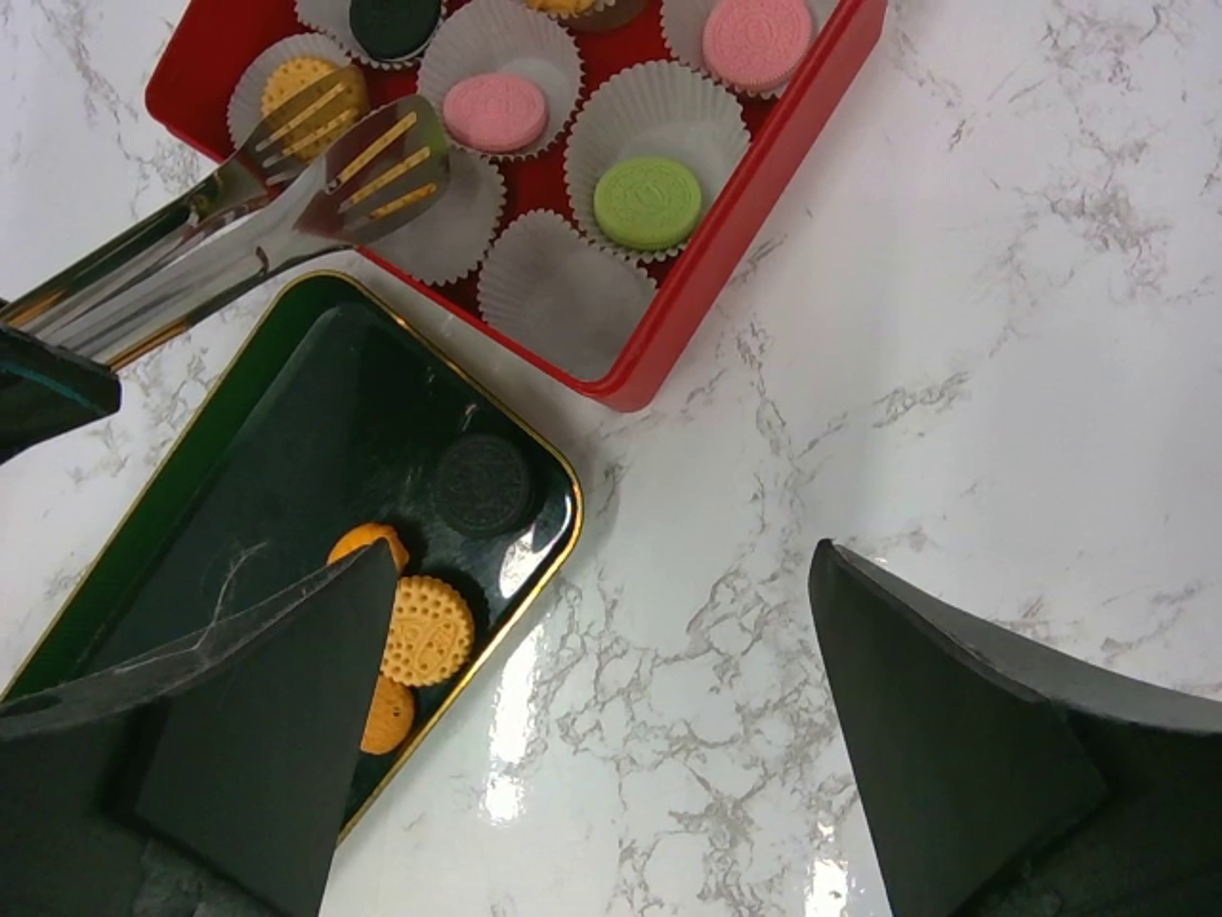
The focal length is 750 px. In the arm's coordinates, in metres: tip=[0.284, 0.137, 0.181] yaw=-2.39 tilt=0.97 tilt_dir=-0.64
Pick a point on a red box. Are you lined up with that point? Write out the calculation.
Red box: at (218, 39)
Going straight down, the gripper lands at: (704, 543)
Offset right in the picture ≈ -0.204 m
Offset up in the picture ≈ 0.222 m
Picture right, in the arm's axes = (cos(yaw), sin(yaw)) = (cos(-2.39), sin(-2.39)) = (-0.731, -0.683)
Picture up, in the arm's axes = (-sin(yaw), cos(yaw)) = (0.683, -0.731)
Move = offset right × picture right + offset up × picture up = -0.204 × (-0.731, -0.683) + 0.222 × (0.683, -0.731) = (0.301, -0.023) m
Goal = tip + move = (0.284, 0.137) + (0.301, -0.023) = (0.585, 0.114) m
Distance to move = √(0.301² + (-0.023)²) = 0.302 m
Lined up (within 0.02 m)? 0.302 ≥ 0.02, so no
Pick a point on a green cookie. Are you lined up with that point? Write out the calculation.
Green cookie: at (646, 199)
Going straight down, the gripper lands at: (704, 543)
Offset right in the picture ≈ -0.019 m
Offset up in the picture ≈ 0.139 m
Picture right, in the arm's axes = (cos(yaw), sin(yaw)) = (cos(-2.39), sin(-2.39)) = (-0.731, -0.683)
Picture up, in the arm's axes = (-sin(yaw), cos(yaw)) = (0.683, -0.731)
Move = offset right × picture right + offset up × picture up = -0.019 × (-0.731, -0.683) + 0.139 × (0.683, -0.731) = (0.109, -0.089) m
Goal = tip + move = (0.284, 0.137) + (0.109, -0.089) = (0.393, 0.048) m
Distance to move = √(0.109² + (-0.089)²) = 0.141 m
Lined up (within 0.02 m)? 0.141 ≥ 0.02, so no
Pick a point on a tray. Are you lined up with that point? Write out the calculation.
Tray: at (319, 434)
Going straight down, the gripper lands at: (704, 543)
Offset right in the picture ≈ -0.182 m
Offset up in the picture ≈ 0.051 m
Picture right, in the arm's axes = (cos(yaw), sin(yaw)) = (cos(-2.39), sin(-2.39)) = (-0.731, -0.683)
Picture up, in the arm's axes = (-sin(yaw), cos(yaw)) = (0.683, -0.731)
Move = offset right × picture right + offset up × picture up = -0.182 × (-0.731, -0.683) + 0.051 × (0.683, -0.731) = (0.168, 0.087) m
Goal = tip + move = (0.284, 0.137) + (0.168, 0.087) = (0.452, 0.224) m
Distance to move = √(0.168² + 0.087²) = 0.189 m
Lined up (within 0.02 m)? 0.189 ≥ 0.02, so no
